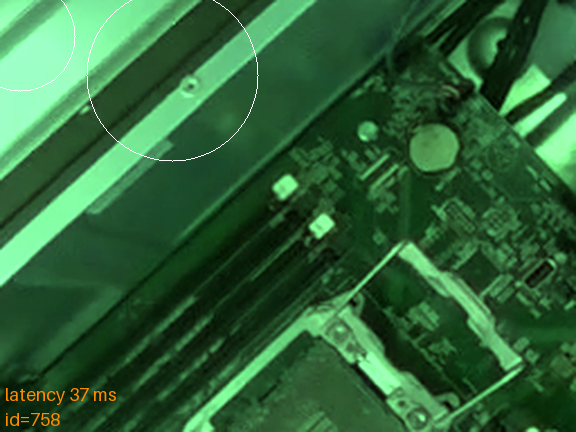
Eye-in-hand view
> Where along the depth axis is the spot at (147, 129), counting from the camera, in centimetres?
21.8 centimetres
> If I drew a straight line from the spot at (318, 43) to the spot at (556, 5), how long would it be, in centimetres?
15.9 centimetres
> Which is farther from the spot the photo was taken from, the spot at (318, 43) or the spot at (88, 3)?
The spot at (88, 3)
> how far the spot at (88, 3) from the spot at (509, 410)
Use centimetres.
24.9 centimetres
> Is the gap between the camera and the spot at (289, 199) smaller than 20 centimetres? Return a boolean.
False
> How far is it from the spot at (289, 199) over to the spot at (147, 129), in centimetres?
14.2 centimetres
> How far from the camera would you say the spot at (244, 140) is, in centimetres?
31.7 centimetres
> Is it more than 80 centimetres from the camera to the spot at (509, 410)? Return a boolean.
False
